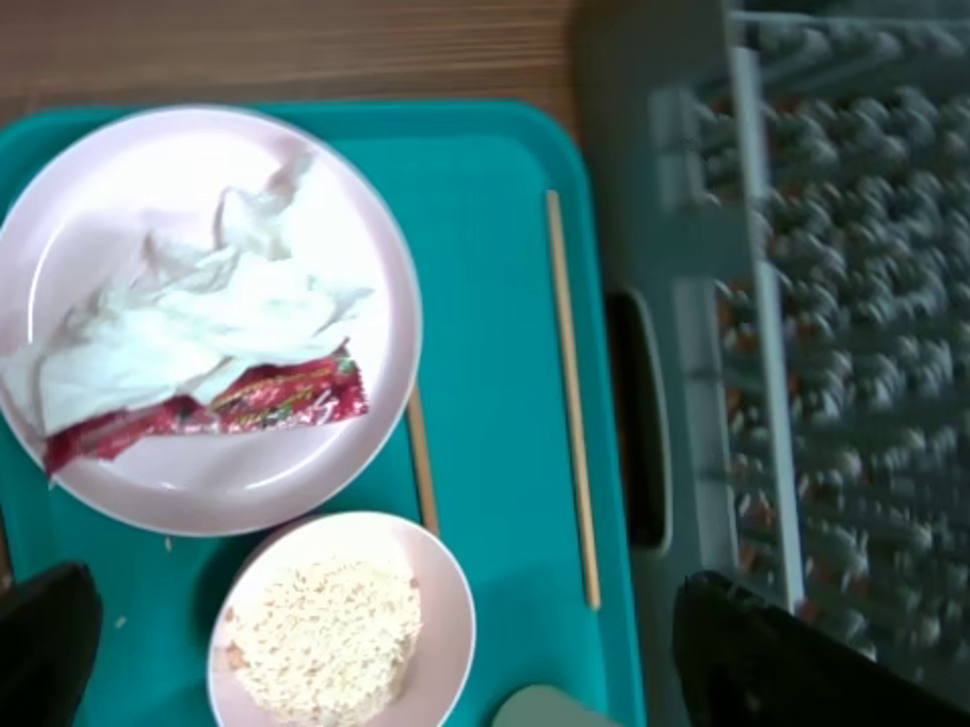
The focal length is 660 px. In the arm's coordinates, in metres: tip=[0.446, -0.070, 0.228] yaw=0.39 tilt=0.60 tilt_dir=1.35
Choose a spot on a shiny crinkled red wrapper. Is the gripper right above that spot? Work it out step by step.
Shiny crinkled red wrapper: at (310, 394)
Spot straight below the gripper: (214, 448)
Gap right in the picture: about 0.038 m
Gap up in the picture: about 0.025 m
Picture right, in the arm's axes = (cos(yaw), sin(yaw)) = (cos(0.39), sin(0.39)) = (0.925, 0.380)
Picture up, in the arm's axes = (-sin(yaw), cos(yaw)) = (-0.380, 0.925)
Move = gap right * picture right + gap up * picture up = 0.038 * (0.925, 0.380) + 0.025 * (-0.380, 0.925) = (0.026, 0.038) m
New position = tip + move = (0.446, -0.070) + (0.026, 0.038) = (0.472, -0.032) m
Distance to move = sqrt(0.026^2 + 0.038^2) = 0.046 m
Lined up (within 0.02 m)? 0.046 >= 0.02, so no
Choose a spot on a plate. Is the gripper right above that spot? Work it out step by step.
Plate: at (142, 174)
Spot straight below the gripper: (214, 448)
Gap right in the picture: about -0.034 m
Gap up in the picture: about 0.120 m
Picture right, in the arm's axes = (cos(yaw), sin(yaw)) = (cos(0.39), sin(0.39)) = (0.925, 0.380)
Picture up, in the arm's axes = (-sin(yaw), cos(yaw)) = (-0.380, 0.925)
Move = gap right * picture right + gap up * picture up = -0.034 * (0.925, 0.380) + 0.120 * (-0.380, 0.925) = (-0.077, 0.098) m
New position = tip + move = (0.446, -0.070) + (-0.077, 0.098) = (0.369, 0.028) m
Distance to move = sqrt((-0.077)^2 + 0.098^2) = 0.125 m
Lined up (within 0.02 m)? 0.125 >= 0.02, so no
